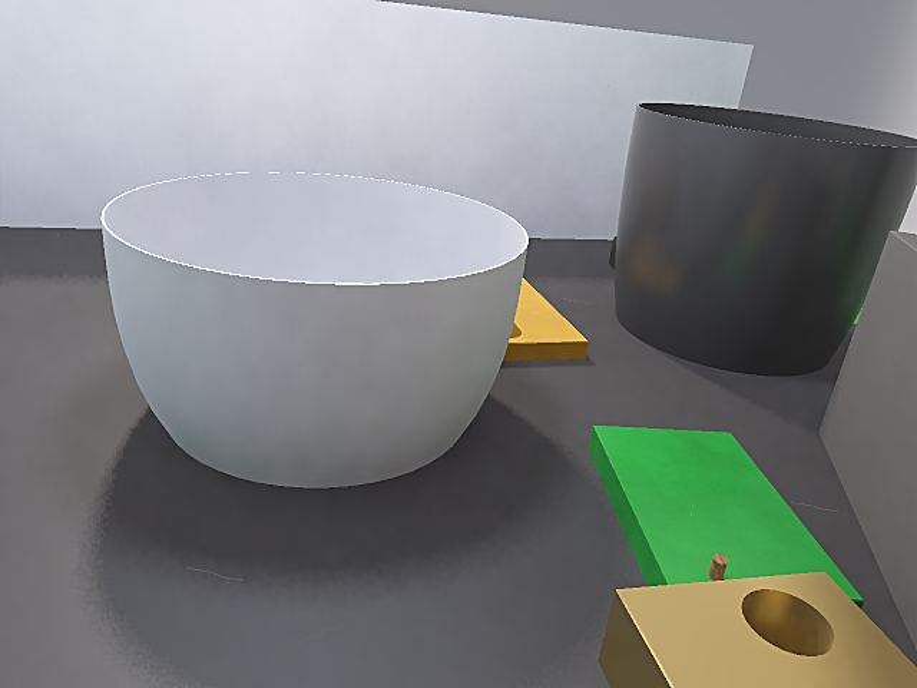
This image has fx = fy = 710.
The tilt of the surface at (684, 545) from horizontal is 0°.
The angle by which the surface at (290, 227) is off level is 86°.
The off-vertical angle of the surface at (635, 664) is 0°.
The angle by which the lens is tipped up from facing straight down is 66°.
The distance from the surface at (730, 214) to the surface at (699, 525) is 0.23m.
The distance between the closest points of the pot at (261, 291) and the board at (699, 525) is 0.06m.
